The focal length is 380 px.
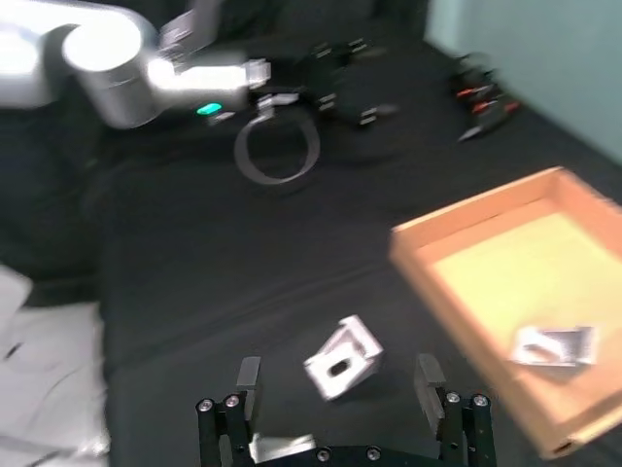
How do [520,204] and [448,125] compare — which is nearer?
[520,204]

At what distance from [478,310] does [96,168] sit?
0.463 m

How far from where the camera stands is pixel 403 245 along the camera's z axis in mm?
341

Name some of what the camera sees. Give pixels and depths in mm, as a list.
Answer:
- angle iron (342, 359): 299 mm

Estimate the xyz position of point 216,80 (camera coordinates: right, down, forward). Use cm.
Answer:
(-8.9, -14.6, 36.1)

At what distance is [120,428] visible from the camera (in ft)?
0.906

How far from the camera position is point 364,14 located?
0.827 metres

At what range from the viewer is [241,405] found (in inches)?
5.27

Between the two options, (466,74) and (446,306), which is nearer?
(446,306)

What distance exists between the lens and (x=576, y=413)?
274mm

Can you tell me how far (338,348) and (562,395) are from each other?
16.9 centimetres

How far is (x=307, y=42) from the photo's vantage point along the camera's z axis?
2.383ft

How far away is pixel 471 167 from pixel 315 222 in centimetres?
21.1

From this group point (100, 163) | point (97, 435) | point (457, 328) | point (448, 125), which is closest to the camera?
point (457, 328)

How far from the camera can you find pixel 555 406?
0.909 ft

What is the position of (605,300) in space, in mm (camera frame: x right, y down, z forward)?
(262, 58, 336)

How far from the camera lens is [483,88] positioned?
51.3cm

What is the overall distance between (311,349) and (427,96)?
0.437 m
